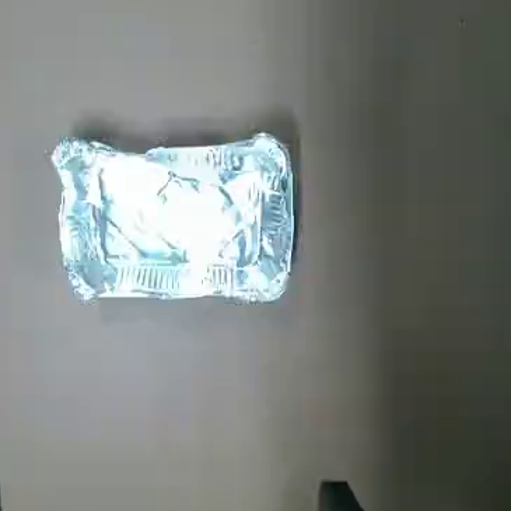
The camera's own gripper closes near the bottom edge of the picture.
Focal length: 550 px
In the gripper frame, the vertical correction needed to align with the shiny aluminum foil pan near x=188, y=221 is 9.2 centimeters up.
